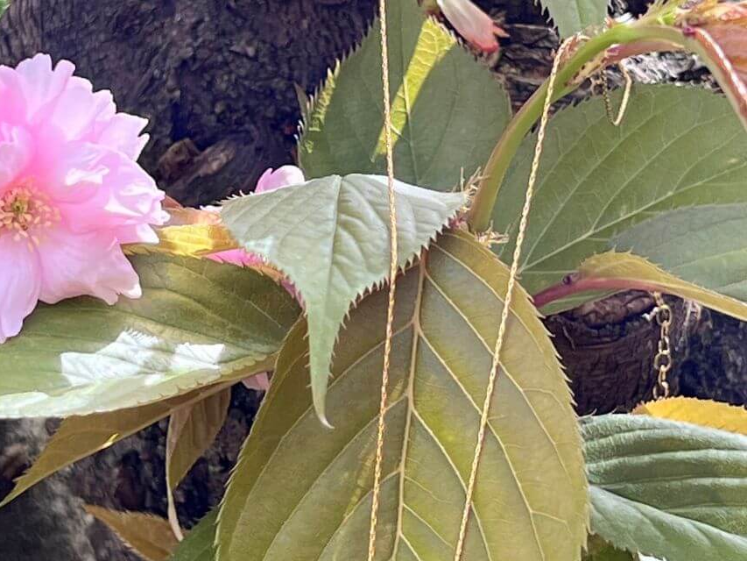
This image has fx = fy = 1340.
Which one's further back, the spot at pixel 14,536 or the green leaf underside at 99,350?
spot at pixel 14,536
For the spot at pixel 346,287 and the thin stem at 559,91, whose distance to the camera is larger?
thin stem at 559,91
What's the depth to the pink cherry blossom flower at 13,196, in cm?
22.4
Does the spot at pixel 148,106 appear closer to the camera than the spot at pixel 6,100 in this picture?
No.
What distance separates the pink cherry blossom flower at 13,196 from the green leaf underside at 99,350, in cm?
3.2
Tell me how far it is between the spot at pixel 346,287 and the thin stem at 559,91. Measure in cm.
6.0
